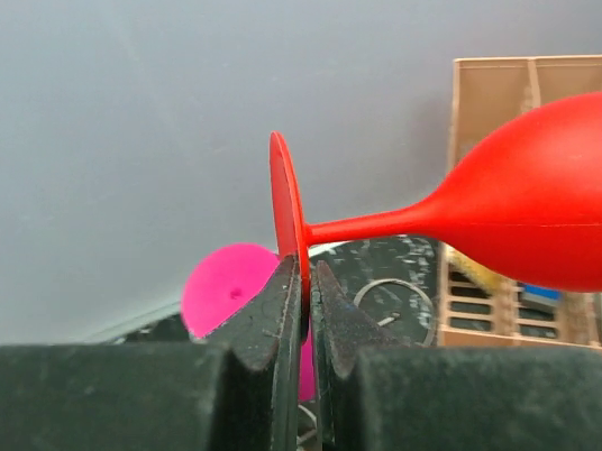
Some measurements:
the point at <100, 162> / the point at <51, 128> distance (cm) = 6.3
the point at <354, 22> z distance from camera (cm) = 48.4
lens-to-point at <488, 221> distance (cm) = 14.9
the point at <39, 424> camera range (cm) = 3.1
distance from camera to the point at <100, 162> (cm) = 50.6
the point at <189, 144> observed depth (cm) = 52.8
camera range to the point at <182, 55> (cm) = 45.0
the point at <488, 221> → the point at <39, 424> length (cm) = 14.5
